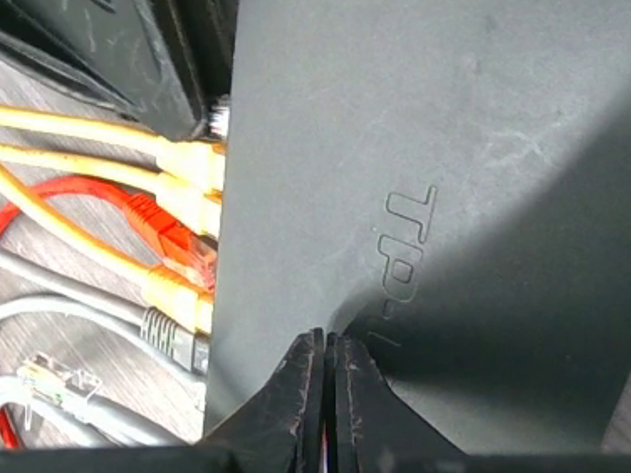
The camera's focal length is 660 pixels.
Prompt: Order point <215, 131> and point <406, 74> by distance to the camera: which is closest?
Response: point <406, 74>

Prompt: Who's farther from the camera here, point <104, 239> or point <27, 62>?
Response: point <104, 239>

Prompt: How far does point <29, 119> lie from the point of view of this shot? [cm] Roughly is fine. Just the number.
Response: 21

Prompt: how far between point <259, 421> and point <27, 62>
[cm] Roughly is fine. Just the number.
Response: 12

